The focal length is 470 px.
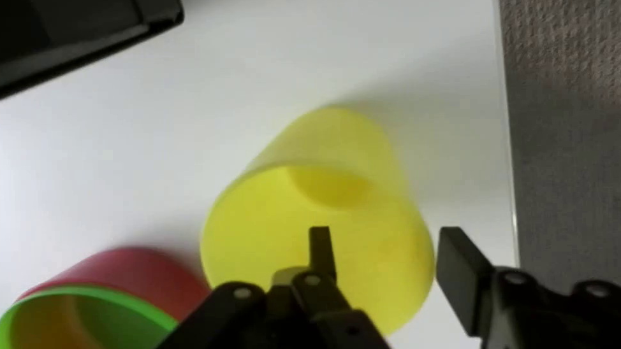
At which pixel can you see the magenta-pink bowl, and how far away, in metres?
(138, 272), 0.230 metres

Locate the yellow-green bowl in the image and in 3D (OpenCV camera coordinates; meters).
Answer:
(108,329), at (-0.128, 0.098, 0.288)

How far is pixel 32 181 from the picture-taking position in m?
0.252

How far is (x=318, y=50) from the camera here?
0.667 ft

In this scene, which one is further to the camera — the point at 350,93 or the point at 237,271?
the point at 350,93

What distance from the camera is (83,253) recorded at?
27.0 centimetres

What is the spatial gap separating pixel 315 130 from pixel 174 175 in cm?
9.6

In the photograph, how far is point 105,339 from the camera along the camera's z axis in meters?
0.291

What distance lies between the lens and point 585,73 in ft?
2.971

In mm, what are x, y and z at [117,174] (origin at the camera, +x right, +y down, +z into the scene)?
(-101, 0, 243)

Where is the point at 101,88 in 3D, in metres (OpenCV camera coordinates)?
(-0.100, -0.041, 0.223)

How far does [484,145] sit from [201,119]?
5.17 inches

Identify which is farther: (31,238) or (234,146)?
(31,238)

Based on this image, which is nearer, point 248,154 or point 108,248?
point 248,154

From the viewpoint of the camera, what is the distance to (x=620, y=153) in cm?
96.2

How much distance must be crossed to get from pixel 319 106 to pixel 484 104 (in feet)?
0.233

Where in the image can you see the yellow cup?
(264,234)

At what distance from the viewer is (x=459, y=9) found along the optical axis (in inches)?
7.50

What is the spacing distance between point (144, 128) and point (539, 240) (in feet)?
3.459

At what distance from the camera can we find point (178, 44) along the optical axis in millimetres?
210
